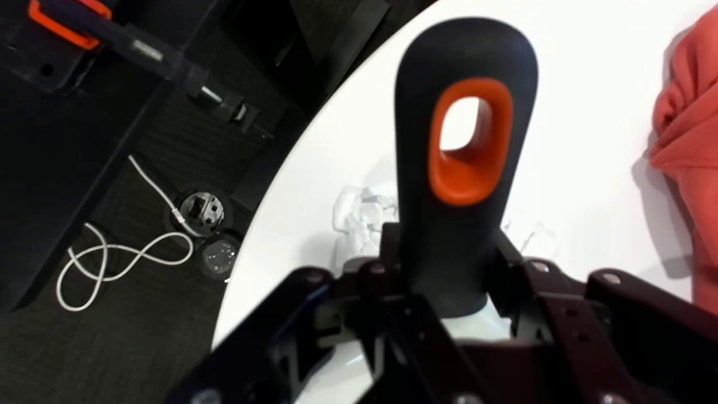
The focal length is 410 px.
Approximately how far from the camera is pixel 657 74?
0.335m

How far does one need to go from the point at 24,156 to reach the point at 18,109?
0.100 feet

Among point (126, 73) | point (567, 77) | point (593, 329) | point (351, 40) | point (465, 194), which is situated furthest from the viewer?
point (351, 40)

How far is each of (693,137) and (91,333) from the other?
1.357 m

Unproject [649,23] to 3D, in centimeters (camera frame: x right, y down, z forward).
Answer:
(23.2, -14.5, 33.3)

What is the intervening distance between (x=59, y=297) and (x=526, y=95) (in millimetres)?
1392

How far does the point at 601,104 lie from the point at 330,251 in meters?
0.252

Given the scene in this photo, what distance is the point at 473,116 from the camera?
1.111 ft

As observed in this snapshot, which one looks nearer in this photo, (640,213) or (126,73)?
(126,73)

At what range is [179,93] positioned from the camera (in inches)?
44.73

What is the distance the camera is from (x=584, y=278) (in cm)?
34.2

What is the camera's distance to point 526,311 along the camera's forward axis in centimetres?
11.9

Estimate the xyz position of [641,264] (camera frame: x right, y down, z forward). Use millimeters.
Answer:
(231, 51, 341)

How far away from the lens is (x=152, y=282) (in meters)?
1.129

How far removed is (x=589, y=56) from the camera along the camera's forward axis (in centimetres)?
33.5

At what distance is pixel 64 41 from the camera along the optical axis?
24.4 cm

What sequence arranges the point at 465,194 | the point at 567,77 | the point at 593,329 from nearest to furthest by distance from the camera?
1. the point at 593,329
2. the point at 465,194
3. the point at 567,77

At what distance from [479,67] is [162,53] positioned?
181mm

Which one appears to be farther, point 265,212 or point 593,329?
point 265,212

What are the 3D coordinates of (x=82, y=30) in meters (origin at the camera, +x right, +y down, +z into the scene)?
(-0.152, -0.094, 0.224)

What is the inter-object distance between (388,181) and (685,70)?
0.244 m

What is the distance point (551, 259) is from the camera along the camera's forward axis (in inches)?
13.39

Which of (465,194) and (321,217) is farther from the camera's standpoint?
(321,217)
